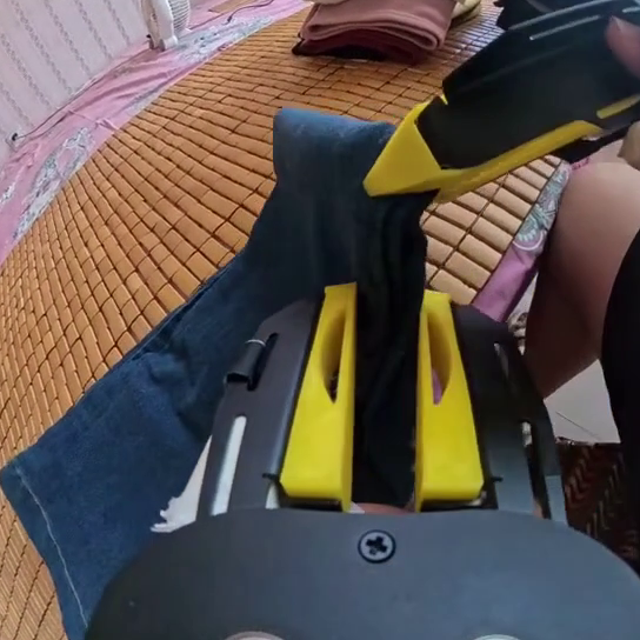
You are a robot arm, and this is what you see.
please estimate depth for the spot at 539,320
Measure in centimetres. 36.5
please estimate depth for the spot at 466,537
Measure in centimetres. 4.7
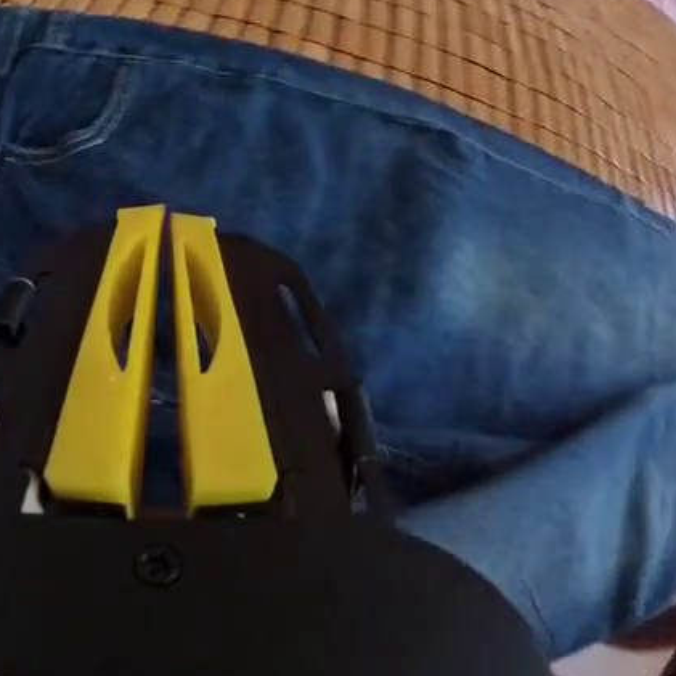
please estimate depth for the spot at 301,0
Measure in centimetres. 28.0
please estimate depth for the spot at 252,106
Measure in centimetres. 24.3
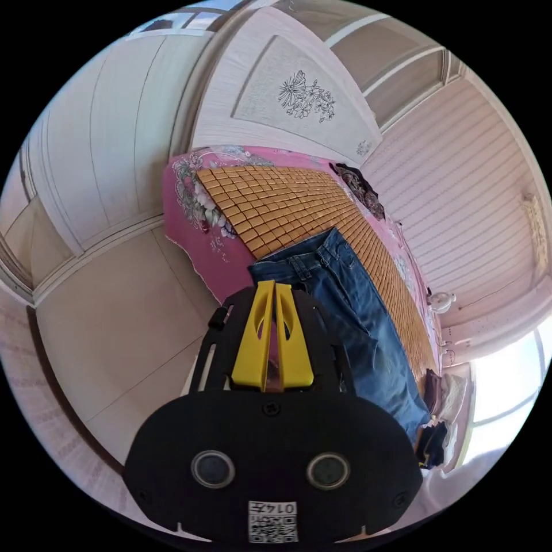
please estimate depth for the spot at 390,168
Measure in centimetres. 126.4
please estimate depth for the spot at 160,401
Measure in centimetres. 42.8
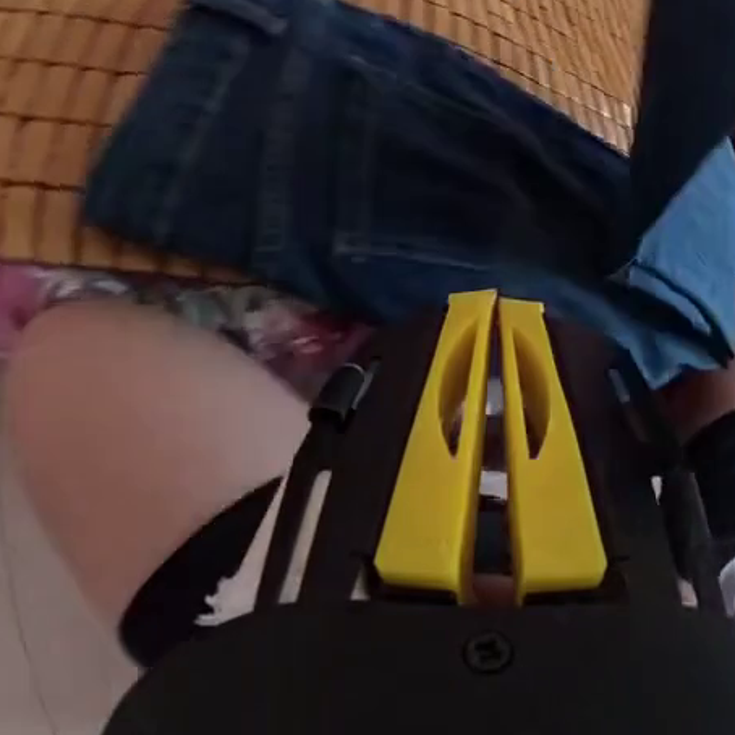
please estimate depth for the spot at 174,148
Measure in centimetres. 20.9
please estimate depth for the spot at 96,266
Measure in centimetres. 20.6
